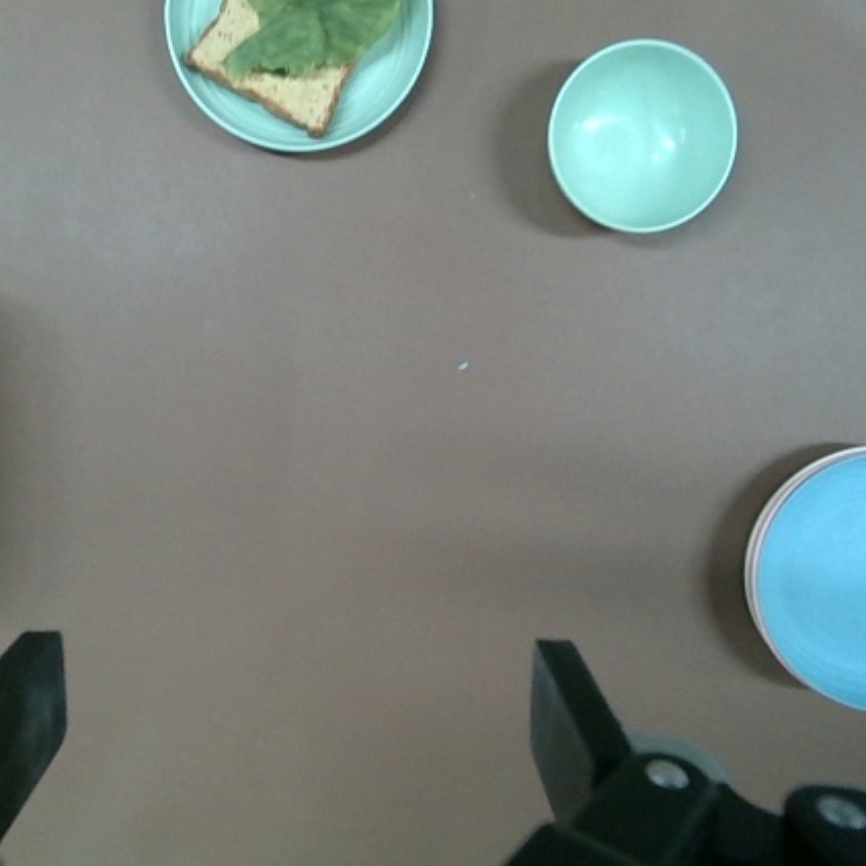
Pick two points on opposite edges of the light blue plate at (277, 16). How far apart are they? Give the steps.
Real size ≈ 20.0 cm
Opposite edges: (165, 16), (431, 16)
Size in pixels = 431 - 165 = 266 px
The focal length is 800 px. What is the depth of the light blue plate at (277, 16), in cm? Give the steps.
Distance from the camera = focal length * real size / size in pixels = 800 * 20.0 / 266 = 60.2 cm
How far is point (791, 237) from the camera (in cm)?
62.0
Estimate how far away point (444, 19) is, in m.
0.610
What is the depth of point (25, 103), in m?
0.616
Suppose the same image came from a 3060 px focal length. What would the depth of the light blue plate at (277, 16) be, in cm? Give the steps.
Distance from the camera = focal length * real size / size in pixels = 3060 * 20.0 / 266 = 230.1 cm
